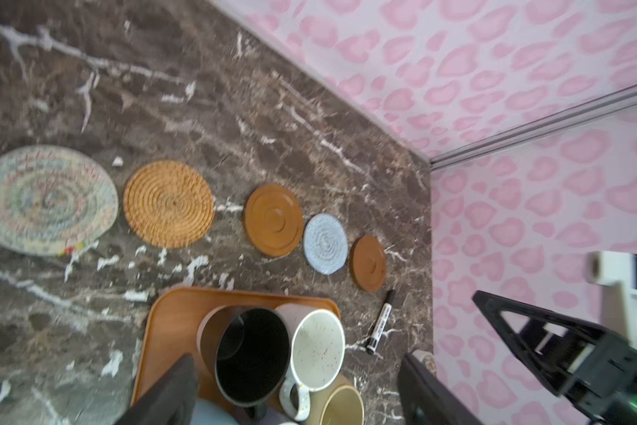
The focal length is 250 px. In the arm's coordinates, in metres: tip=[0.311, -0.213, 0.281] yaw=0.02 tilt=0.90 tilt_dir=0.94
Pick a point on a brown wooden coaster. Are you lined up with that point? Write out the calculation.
Brown wooden coaster: pixel (168, 202)
Going straight down, the gripper lands at: (161, 307)
Gap right in the image ≈ -0.003 m
Gap up in the image ≈ 0.120 m
Image right, in the arm's axes = (cos(yaw), sin(yaw)) = (cos(0.02), sin(0.02)) = (1.000, 0.020)
Image up, in the arm's axes = (-sin(yaw), cos(yaw)) = (-0.020, 1.000)
Move = gap right × image right + gap up × image up = -0.003 × (1.000, 0.020) + 0.120 × (-0.020, 1.000) = (-0.005, 0.120) m
New position = tip + move = (0.311, -0.213) + (-0.005, 0.120) = (0.306, -0.093) m
Length of the move = √((-0.005)² + 0.120²) = 0.120 m
Lined up (within 0.02 m)? 0.120 ≥ 0.02, so no
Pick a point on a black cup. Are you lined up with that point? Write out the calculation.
Black cup: pixel (245, 336)
Going straight down, the gripper lands at: (161, 307)
Gap right in the image ≈ 0.106 m
Gap up in the image ≈ -0.041 m
Image right, in the arm's axes = (cos(yaw), sin(yaw)) = (cos(0.02), sin(0.02)) = (1.000, 0.020)
Image up, in the arm's axes = (-sin(yaw), cos(yaw)) = (-0.020, 1.000)
Move = gap right × image right + gap up × image up = 0.106 × (1.000, 0.020) + (-0.041) × (-0.020, 1.000) = (0.107, -0.039) m
New position = tip + move = (0.311, -0.213) + (0.107, -0.039) = (0.418, -0.252) m
Length of the move = √(0.107² + (-0.039)²) = 0.114 m
Lined up (within 0.02 m)? 0.114 ≥ 0.02, so no
